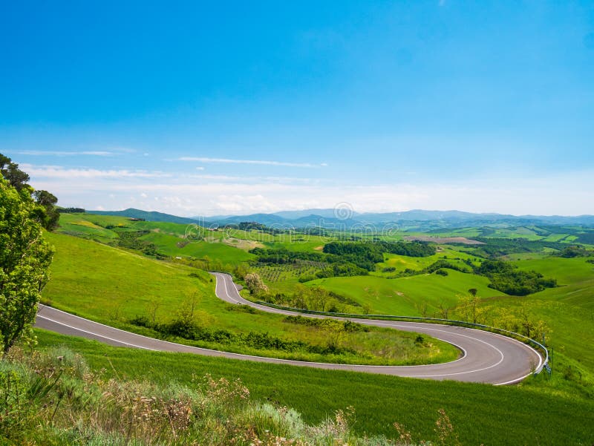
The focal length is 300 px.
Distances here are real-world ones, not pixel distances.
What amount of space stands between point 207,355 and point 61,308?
21.9m

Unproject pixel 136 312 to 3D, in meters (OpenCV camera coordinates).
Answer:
(-20.90, 11.68, 38.81)

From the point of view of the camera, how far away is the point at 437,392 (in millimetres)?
18516

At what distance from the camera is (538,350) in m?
31.6

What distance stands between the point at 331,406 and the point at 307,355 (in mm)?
12545

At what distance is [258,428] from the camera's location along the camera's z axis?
24.8 ft

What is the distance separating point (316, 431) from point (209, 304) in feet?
154

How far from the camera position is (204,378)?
16.2m

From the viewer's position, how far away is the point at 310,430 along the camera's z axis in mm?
8578

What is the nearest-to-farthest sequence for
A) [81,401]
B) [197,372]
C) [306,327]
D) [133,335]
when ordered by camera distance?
[81,401] → [197,372] → [133,335] → [306,327]

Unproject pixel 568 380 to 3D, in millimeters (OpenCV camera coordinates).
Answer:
(23432, 13591, 25781)

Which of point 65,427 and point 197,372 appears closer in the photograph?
point 65,427

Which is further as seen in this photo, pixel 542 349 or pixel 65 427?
pixel 542 349

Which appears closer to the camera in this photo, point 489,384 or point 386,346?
point 489,384

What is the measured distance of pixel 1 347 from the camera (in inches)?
367

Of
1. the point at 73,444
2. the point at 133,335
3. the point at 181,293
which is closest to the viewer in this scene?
the point at 73,444

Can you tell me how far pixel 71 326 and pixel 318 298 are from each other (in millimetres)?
41677

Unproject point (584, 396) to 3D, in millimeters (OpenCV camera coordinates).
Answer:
(23187, 14002, 24062)

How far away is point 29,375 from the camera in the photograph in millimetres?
8602

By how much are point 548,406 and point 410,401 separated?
843cm

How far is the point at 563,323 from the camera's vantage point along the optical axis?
2682 inches

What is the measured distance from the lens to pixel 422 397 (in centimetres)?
1758

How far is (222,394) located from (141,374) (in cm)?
875
